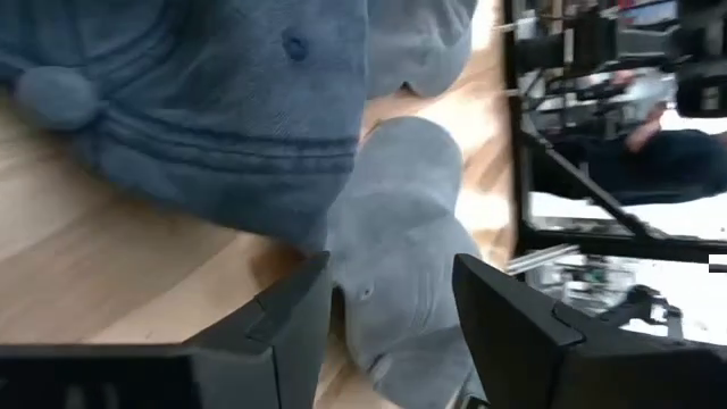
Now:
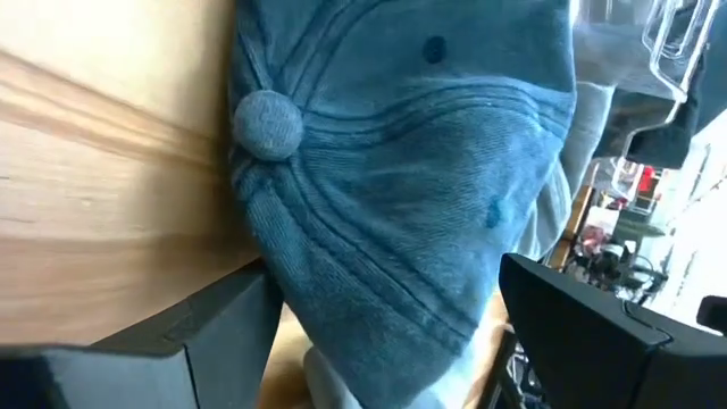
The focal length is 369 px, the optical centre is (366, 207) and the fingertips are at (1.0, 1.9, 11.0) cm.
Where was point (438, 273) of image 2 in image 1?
[271, 128]
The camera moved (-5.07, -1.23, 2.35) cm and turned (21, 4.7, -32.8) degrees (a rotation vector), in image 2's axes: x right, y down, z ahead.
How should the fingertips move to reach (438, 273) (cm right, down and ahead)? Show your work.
In image 1: (271, 128)
Lens distortion: small
Corrected for the turn = (271, 128) rotated by (-21, -4.7, 32.8) degrees = (263, 210)
Shift in x = 263 − 438 = -175 px
Pixels from centre = 263 − 366 = -103 px
Depth = (focal length × move right − pixels from centre × move ahead) ÷ shift = (369 × (-5.07) − (-103) × 2.35) ÷ (-175) = (-1870.83 − (-242.05)) ÷ (-175) = -1628.78 ÷ (-175) = 9.3 cm
Right of the camera = (x − centre x) × depth ÷ focal length = (438 − 366) × 9.3 ÷ 369 = 1.8 cm
Down from the camera = (y − centre y) × depth ÷ focal length = (273 − 207) × 9.3 ÷ 369 = 1.7 cm
From the fingertips = (right, down, depth) − fingertips = (1.8, 1.7, 9.3) − (1.0, 1.9, 11.0) = (0.8, -0.2, -1.7) cm
Is that point where the fingertips would close? yes
